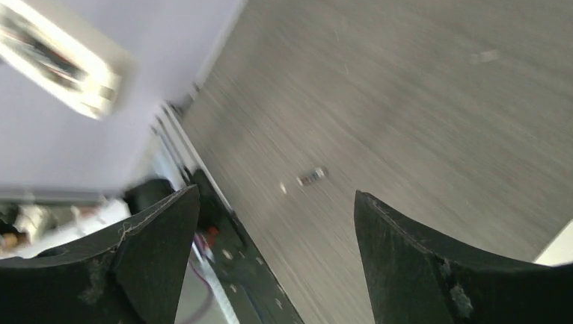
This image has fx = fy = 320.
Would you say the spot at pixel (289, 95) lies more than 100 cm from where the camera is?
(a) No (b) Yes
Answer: (a) No
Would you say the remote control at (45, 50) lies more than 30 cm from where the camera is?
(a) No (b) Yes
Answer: (a) No
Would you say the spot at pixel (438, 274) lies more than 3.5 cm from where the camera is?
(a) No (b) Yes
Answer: (b) Yes
